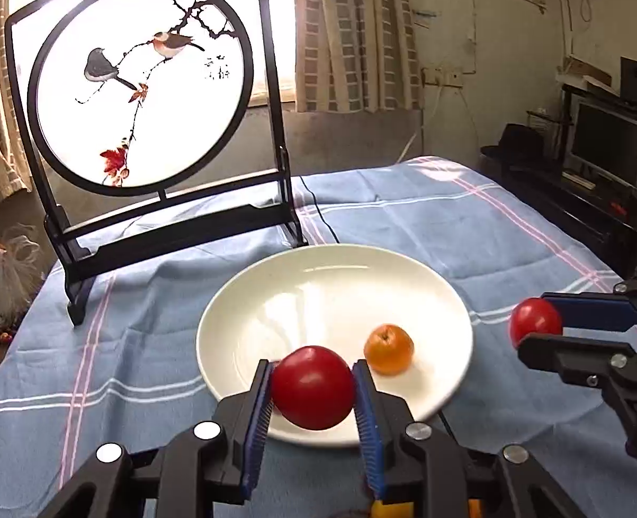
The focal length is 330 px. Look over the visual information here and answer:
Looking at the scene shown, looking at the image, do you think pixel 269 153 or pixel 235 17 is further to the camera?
pixel 269 153

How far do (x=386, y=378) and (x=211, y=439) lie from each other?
21.9 cm

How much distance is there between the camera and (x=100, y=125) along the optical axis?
0.318m

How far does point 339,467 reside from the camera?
8.04 inches

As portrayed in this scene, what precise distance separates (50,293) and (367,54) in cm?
100.8

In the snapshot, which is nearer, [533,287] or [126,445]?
[126,445]

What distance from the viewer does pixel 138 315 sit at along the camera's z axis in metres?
0.344

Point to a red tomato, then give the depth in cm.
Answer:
[312,387], 10.0 cm

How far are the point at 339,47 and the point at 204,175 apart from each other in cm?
62.1

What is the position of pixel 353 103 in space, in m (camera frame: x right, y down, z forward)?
(0.107, -0.474, 0.908)

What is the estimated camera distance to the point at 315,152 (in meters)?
1.146

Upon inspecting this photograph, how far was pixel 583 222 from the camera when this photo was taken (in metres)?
0.802

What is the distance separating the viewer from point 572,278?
354 mm

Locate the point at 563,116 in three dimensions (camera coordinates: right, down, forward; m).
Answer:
(1.155, -0.709, 1.113)

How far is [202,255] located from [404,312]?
30.5 centimetres

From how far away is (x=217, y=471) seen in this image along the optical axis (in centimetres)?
6.3

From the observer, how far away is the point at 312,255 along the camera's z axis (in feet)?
1.303

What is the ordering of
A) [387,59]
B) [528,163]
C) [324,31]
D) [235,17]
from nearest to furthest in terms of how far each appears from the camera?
[235,17], [324,31], [387,59], [528,163]

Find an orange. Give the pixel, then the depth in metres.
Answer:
(389, 349), 0.256 metres

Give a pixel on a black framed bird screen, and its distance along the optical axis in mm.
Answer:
(142,85), 320 mm

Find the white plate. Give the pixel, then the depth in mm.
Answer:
(316, 280), 381 mm
